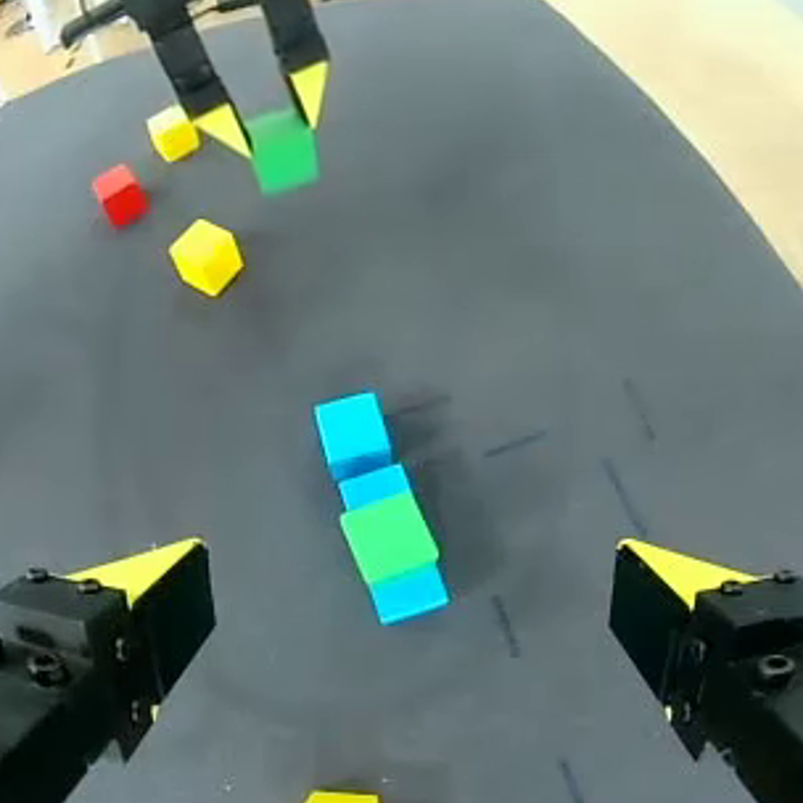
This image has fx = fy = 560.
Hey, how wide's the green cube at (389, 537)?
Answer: It's about 2.9 cm across.
